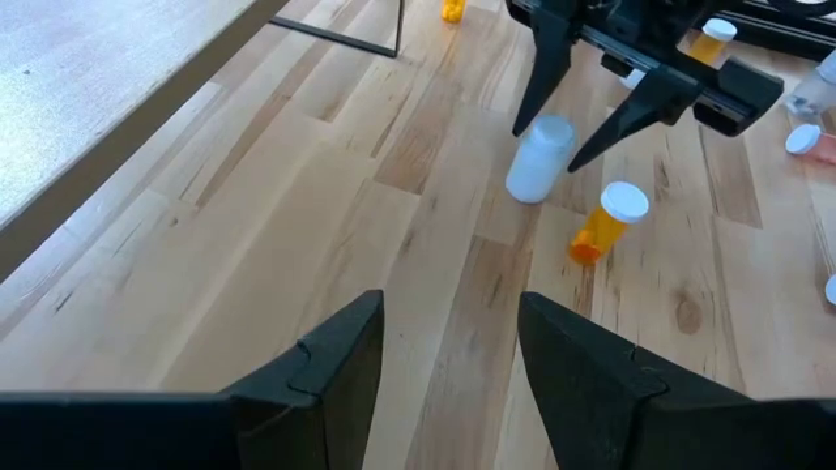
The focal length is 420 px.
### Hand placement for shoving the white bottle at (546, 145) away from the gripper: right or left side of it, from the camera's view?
left

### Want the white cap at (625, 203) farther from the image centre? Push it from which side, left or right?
left

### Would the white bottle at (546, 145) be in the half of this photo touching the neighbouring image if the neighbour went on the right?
yes

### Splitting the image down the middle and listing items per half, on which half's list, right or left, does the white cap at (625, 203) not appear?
left

